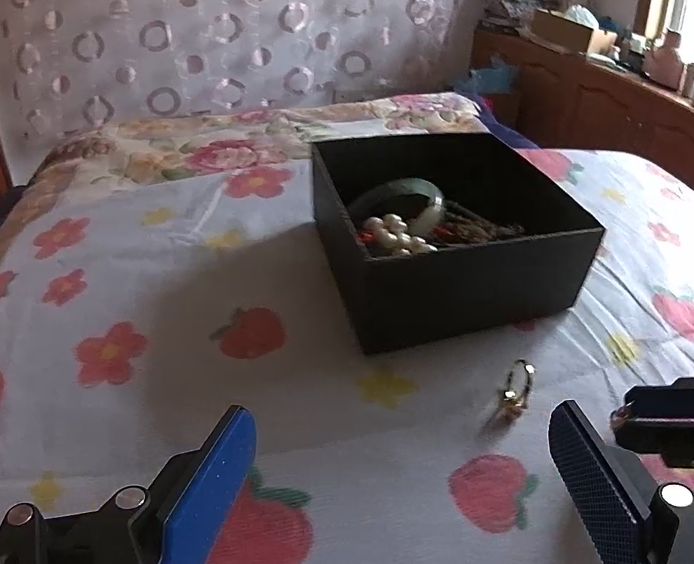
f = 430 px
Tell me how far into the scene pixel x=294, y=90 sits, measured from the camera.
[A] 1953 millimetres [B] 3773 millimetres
A

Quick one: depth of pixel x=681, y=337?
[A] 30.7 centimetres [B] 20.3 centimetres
B

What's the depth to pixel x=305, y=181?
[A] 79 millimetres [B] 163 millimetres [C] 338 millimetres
C

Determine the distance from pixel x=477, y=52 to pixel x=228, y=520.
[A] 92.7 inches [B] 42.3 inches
A

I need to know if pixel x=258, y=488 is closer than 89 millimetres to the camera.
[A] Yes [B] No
B

